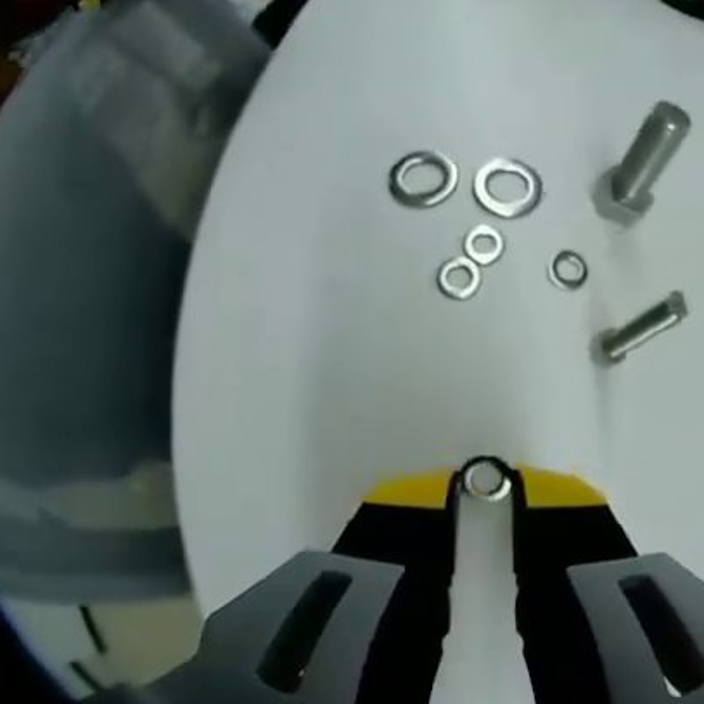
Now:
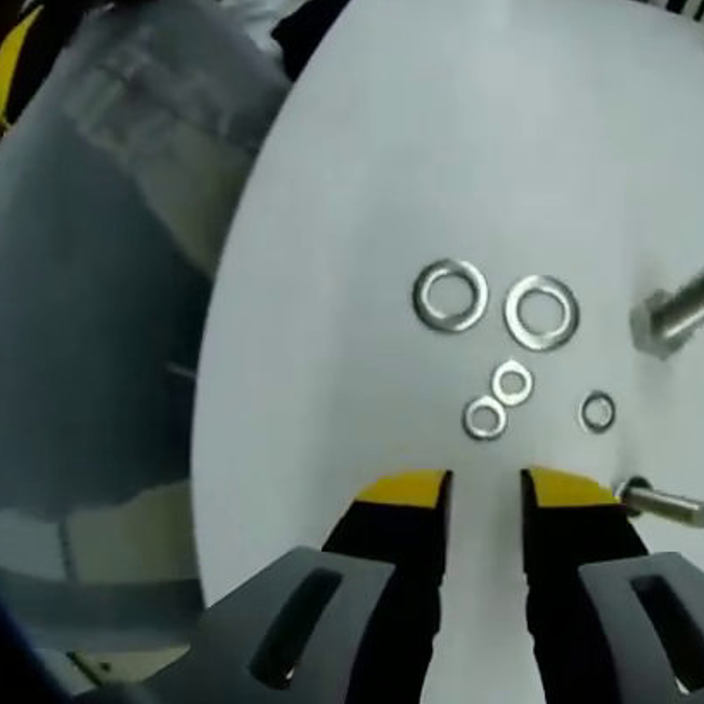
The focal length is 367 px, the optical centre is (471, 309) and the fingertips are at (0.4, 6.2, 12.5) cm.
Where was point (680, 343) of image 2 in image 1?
[641, 208]
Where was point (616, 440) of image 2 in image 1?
[588, 294]
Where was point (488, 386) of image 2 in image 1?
[461, 248]
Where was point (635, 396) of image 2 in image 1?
[605, 256]
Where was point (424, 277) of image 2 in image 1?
[399, 166]
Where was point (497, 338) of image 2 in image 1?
[468, 208]
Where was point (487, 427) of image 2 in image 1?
[462, 285]
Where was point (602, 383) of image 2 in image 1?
[570, 243]
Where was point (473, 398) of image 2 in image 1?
[447, 260]
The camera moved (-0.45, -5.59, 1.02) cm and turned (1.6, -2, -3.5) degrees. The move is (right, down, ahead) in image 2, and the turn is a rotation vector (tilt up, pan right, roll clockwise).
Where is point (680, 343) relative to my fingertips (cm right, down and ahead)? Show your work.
Match in image 1: (641, 208)
Lens distortion: too large to triangulate
Depth ≈ 15.3 cm
Right of the camera ≈ 9.9 cm
Down from the camera ≈ 1.6 cm
From the fingertips = (right, down, depth) - fingertips = (9.9, 1.6, 15.3) - (0.4, 6.2, 12.5) = (9.5, -4.6, 2.8) cm
If I closed now, would that point be between the fingertips? no
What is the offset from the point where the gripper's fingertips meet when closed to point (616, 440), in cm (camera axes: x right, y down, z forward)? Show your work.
Match in image 1: (588, 294)
Lens distortion: too large to triangulate
Depth ≈ 14.6 cm
Right of the camera ≈ 6.4 cm
Down from the camera ≈ 5.8 cm
From the fingertips = (right, down, depth) - fingertips = (6.4, 5.8, 14.6) - (0.4, 6.2, 12.5) = (6.0, -0.4, 2.1) cm
If I closed now, would that point be between the fingertips? no
